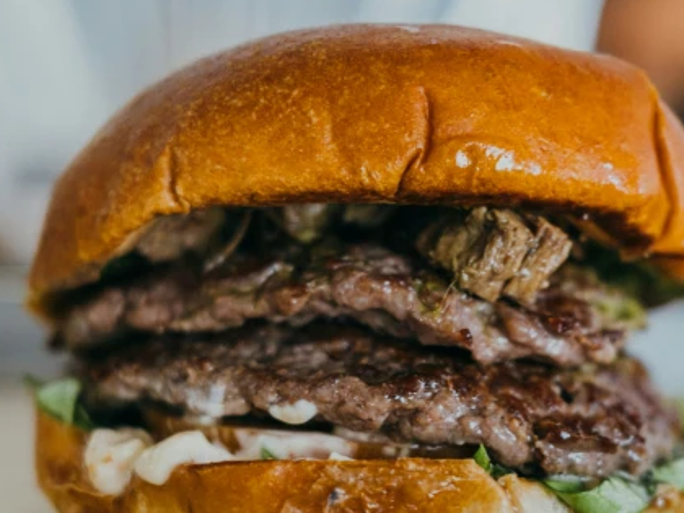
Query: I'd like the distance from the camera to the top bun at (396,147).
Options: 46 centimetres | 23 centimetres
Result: 23 centimetres
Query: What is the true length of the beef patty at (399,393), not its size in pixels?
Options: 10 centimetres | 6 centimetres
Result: 10 centimetres
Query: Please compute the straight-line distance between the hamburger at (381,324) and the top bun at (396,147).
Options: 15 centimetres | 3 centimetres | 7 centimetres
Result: 3 centimetres
